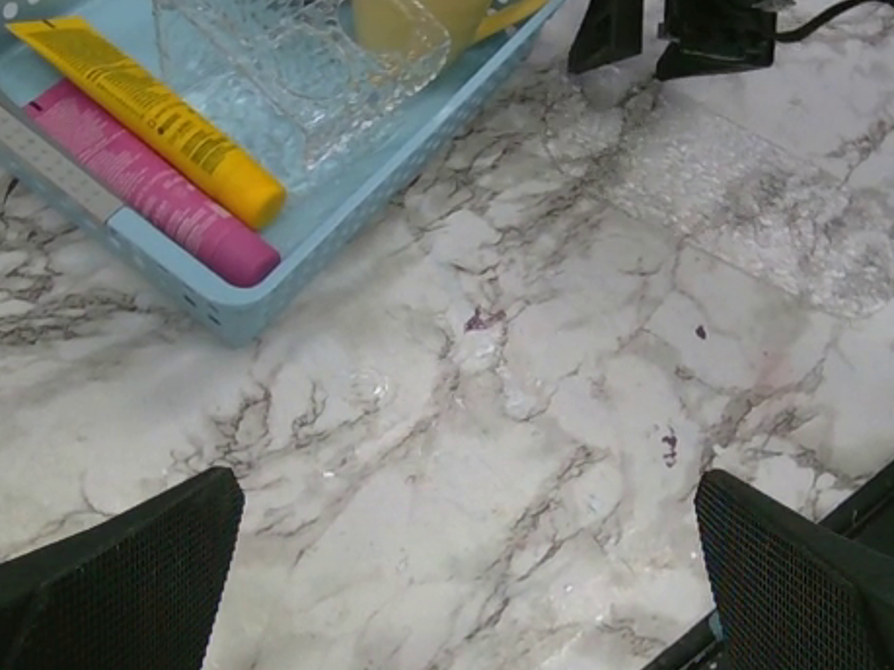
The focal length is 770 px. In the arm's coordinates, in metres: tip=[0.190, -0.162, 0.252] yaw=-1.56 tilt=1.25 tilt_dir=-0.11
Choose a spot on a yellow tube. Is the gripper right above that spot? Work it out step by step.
Yellow tube: pixel (90, 61)
Where the gripper would land: (320, 597)
Error right in the picture ≈ -0.137 m
Error up in the picture ≈ 0.253 m
Picture right, in the arm's axes = (cos(yaw), sin(yaw)) = (cos(-1.56), sin(-1.56)) = (0.011, -1.000)
Picture up, in the arm's axes = (-sin(yaw), cos(yaw)) = (1.000, 0.011)
Move = error right * picture right + error up * picture up = -0.137 * (0.011, -1.000) + 0.253 * (1.000, 0.011) = (0.251, 0.140) m
Goal = tip + move = (0.190, -0.162) + (0.251, 0.140) = (0.441, -0.022) m
Distance to move = sqrt(0.251^2 + 0.140^2) = 0.287 m
Lined up (within 0.02 m)? 0.287 >= 0.02, so no
